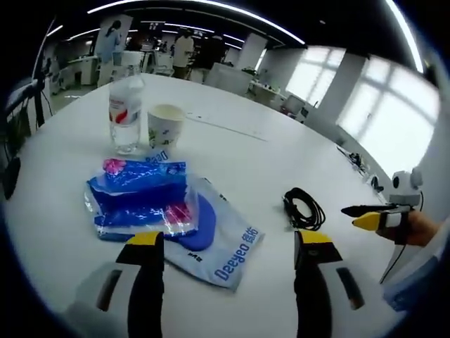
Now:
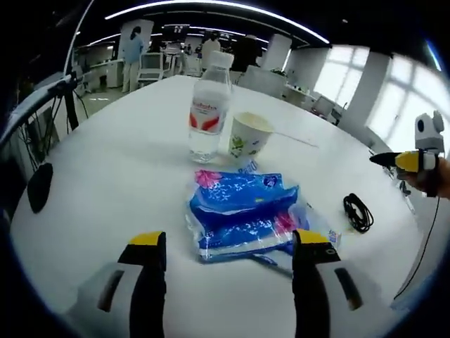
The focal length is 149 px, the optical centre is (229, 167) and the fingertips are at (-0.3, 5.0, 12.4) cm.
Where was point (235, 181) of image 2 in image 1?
[138, 168]
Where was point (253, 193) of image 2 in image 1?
[150, 180]
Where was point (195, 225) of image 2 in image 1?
[93, 204]
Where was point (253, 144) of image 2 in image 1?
[163, 134]
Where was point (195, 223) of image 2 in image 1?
[92, 202]
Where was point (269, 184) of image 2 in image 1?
[170, 172]
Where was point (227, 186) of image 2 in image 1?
[129, 172]
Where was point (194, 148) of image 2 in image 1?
[115, 141]
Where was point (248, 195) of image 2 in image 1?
[145, 181]
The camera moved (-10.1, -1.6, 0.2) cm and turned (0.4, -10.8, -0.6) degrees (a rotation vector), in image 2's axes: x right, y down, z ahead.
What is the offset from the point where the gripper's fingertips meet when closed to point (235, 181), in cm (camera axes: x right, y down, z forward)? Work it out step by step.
Same point in image 1: (138, 168)
Lens distortion: too large to triangulate
Depth by eye ~ 19.1 cm
Right of the camera = (x - centre x) * depth / focal length = (235 - 229) * 19.1 / 149 = 0.8 cm
Down from the camera = (y - centre y) * depth / focal length = (181 - 167) * 19.1 / 149 = 1.8 cm
Offset = (right, down, depth) - fingertips = (0.8, 1.8, 19.1) - (-0.3, 5.0, 12.4) = (1.1, -3.2, 6.7) cm
Between the fingers? no
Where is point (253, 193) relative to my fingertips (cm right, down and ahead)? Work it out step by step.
Same point in image 1: (150, 180)
Lens distortion: too large to triangulate
Depth by eye ~ 17.4 cm
Right of the camera = (x - centre x) * depth / focal length = (253 - 229) * 17.4 / 149 = 2.8 cm
Down from the camera = (y - centre y) * depth / focal length = (193 - 167) * 17.4 / 149 = 3.0 cm
Offset = (right, down, depth) - fingertips = (2.8, 3.0, 17.4) - (-0.3, 5.0, 12.4) = (3.1, -2.0, 5.0) cm
Between the fingers? no
